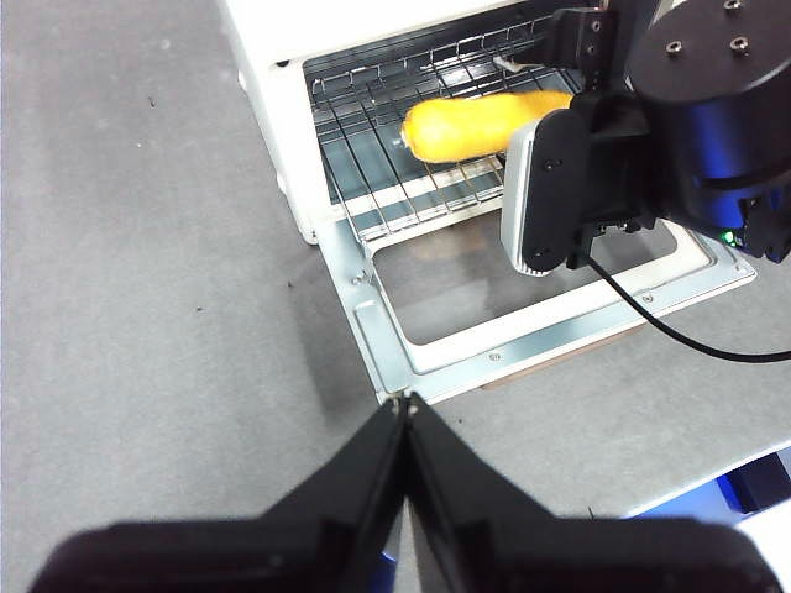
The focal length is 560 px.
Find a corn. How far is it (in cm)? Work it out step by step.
Pixel: (476, 124)
Edges: (484, 95), (489, 154)
Span in pixels = √((489 − 484)² + (154 − 95)²) = 59 px
Actual span ≈ 4.1 cm
Distance = focal length × actual span ÷ span in pixels = 560 × 4.1 ÷ 59 = 38.9 cm
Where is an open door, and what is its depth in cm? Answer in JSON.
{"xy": [408, 347], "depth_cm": 38.5}
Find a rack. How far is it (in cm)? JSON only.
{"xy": [371, 161], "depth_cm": 45.0}
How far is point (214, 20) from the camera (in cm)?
61.3
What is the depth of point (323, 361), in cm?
42.7
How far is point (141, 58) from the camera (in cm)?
58.7
